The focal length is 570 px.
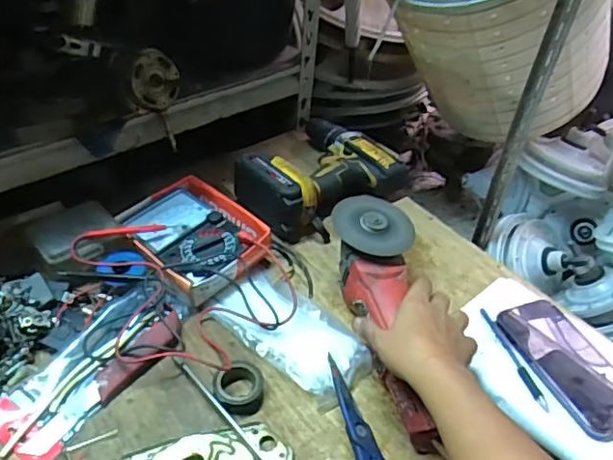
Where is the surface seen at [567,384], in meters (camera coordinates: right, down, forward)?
(0.268, 0.158, 0.592)

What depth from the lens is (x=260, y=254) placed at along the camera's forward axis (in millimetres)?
676

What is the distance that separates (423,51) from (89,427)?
2.041ft

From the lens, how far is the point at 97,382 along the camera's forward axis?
56.5cm

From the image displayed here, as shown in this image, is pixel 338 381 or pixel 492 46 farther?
pixel 492 46

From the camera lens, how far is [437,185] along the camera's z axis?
1120 millimetres

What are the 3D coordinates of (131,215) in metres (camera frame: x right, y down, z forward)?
(-0.221, -0.018, 0.722)

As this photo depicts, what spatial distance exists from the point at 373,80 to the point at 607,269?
50.0 cm

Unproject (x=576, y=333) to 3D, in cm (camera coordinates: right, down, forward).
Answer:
(30.0, 11.5, 64.1)

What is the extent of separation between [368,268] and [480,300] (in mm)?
152

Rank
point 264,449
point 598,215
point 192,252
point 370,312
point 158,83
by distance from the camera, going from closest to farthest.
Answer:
point 264,449, point 370,312, point 192,252, point 158,83, point 598,215

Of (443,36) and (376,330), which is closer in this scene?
(376,330)

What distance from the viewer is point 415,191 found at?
1.119 m

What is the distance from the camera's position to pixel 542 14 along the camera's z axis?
2.235 ft

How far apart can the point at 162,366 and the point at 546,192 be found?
644 millimetres

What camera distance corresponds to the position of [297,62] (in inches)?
36.64

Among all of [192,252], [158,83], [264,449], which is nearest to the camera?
[264,449]

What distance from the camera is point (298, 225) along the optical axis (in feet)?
2.461

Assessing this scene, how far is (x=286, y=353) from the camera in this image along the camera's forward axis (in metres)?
0.605

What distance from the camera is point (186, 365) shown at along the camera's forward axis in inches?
23.39

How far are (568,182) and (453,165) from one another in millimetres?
212

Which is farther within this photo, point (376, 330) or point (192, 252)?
point (192, 252)

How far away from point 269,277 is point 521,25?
1.417ft
